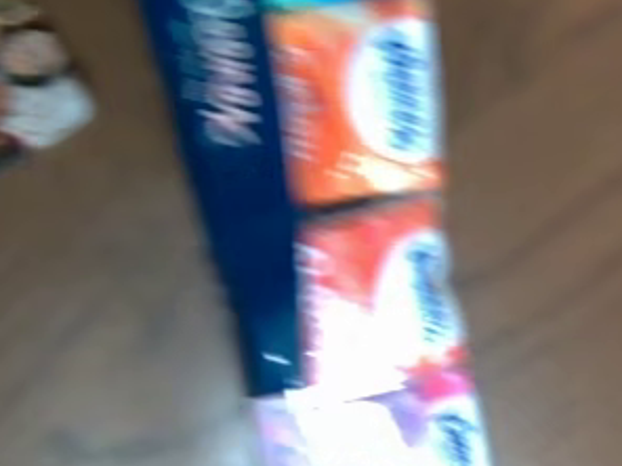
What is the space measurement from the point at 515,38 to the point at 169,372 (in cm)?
17.0

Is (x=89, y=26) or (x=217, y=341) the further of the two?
(x=217, y=341)

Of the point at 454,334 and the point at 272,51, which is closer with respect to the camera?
the point at 272,51

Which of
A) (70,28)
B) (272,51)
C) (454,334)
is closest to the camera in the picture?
(272,51)

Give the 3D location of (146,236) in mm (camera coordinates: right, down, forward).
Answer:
(-57, 1, 237)

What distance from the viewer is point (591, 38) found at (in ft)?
0.79

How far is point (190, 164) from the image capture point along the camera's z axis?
0.604ft

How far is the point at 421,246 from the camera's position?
0.620 ft

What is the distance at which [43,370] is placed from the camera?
243mm

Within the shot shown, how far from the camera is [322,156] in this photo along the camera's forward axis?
18.1cm

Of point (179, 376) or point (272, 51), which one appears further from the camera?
point (179, 376)

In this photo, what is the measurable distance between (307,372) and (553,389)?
0.414ft

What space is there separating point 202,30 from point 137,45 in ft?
0.19

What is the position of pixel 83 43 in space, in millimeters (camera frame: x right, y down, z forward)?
(-73, -61, 222)

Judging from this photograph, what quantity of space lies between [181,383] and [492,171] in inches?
5.41

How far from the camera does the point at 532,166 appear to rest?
0.816 ft

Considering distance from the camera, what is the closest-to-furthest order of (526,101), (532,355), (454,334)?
1. (454,334)
2. (526,101)
3. (532,355)

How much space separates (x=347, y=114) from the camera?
0.591 ft

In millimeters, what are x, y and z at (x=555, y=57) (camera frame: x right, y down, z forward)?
(85, -60, 241)

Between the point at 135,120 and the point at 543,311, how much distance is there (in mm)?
165

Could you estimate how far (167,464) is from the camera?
256mm

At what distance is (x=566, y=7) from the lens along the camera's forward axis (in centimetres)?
23.8

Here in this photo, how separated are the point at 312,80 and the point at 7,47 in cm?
10.4
